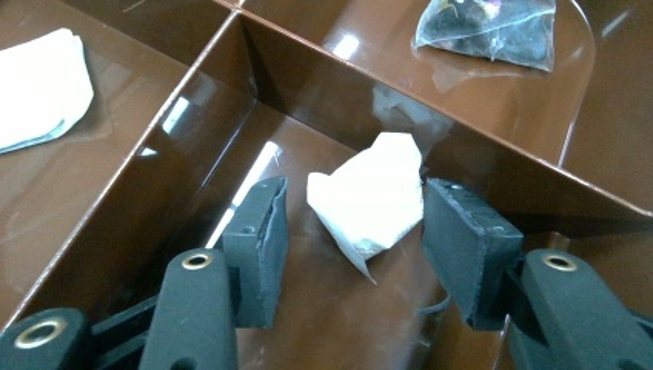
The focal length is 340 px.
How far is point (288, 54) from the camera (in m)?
0.095
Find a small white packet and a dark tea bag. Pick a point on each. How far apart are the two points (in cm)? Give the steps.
Small white packet: at (370, 201), depth ≈ 9.5 cm
Dark tea bag: at (488, 26), depth ≈ 13.2 cm
Gap in the image plane ≈ 8.5 cm
Depth gap = 13.2 − 9.5 = 3.7 cm
Distance = √(gap in the image plane² + depth gap²) = √(8.5² + 3.7²) = 9.3 cm
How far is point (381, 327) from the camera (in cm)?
11.8
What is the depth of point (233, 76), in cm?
10.4
